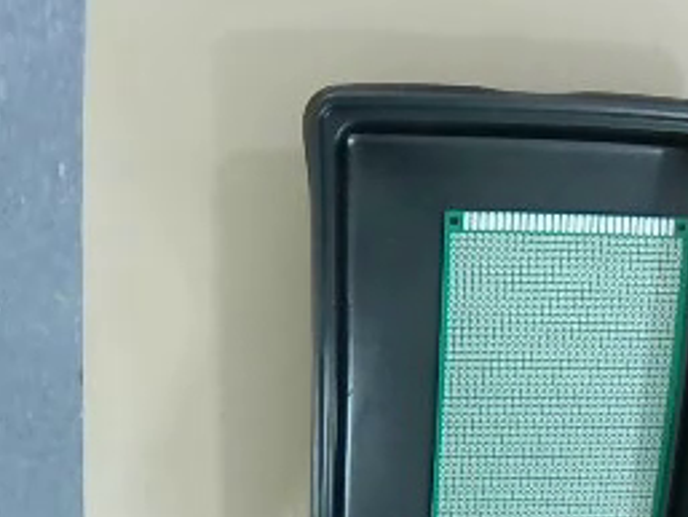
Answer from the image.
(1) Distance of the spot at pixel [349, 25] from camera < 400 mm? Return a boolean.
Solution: True
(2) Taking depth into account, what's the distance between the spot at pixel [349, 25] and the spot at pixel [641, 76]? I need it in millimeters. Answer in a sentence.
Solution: In the real scene, the spot at pixel [349, 25] and the spot at pixel [641, 76] are separated by 91 mm, point to point.
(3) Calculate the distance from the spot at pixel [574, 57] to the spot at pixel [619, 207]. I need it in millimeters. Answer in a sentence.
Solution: From the spot at pixel [574, 57] to the spot at pixel [619, 207] it is 48 mm.
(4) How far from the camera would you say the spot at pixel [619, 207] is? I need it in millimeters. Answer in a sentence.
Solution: Looking through the camera, the spot at pixel [619, 207] is about 296 mm away.
